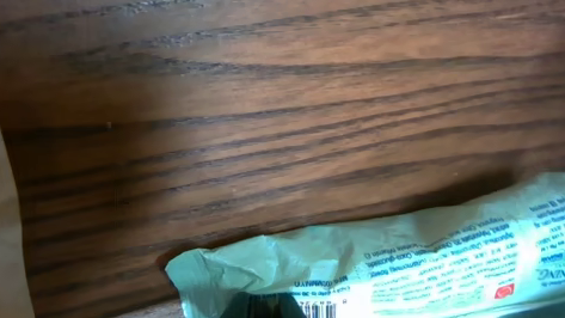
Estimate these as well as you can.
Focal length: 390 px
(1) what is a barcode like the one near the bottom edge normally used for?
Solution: it's scanned to identify a product, like at a checkout.
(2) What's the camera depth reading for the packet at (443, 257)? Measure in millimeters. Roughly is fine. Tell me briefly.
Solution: Around 99 millimetres.
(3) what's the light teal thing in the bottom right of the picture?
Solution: it's a crinkly packet with printed text on it.
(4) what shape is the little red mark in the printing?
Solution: it's roughly square.
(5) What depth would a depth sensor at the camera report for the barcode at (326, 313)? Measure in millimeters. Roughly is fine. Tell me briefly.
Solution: The camera is 93 millimetres from the barcode at (326, 313).
